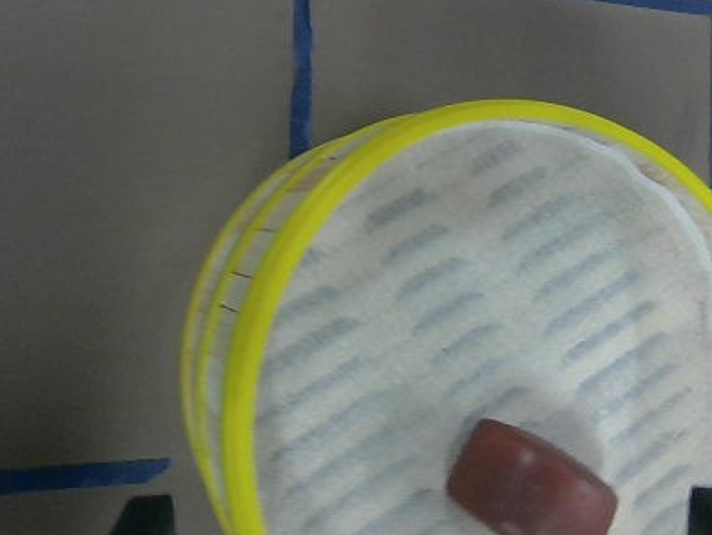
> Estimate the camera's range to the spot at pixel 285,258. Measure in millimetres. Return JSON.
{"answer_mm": 281}
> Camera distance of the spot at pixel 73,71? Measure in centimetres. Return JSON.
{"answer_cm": 36.6}
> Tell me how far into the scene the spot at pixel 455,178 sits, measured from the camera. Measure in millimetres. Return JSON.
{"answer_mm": 324}
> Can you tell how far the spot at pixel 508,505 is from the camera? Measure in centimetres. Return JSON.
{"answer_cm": 32.1}
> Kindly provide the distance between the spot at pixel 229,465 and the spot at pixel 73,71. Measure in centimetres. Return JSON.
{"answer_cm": 19.1}
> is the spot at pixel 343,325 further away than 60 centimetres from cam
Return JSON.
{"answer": false}
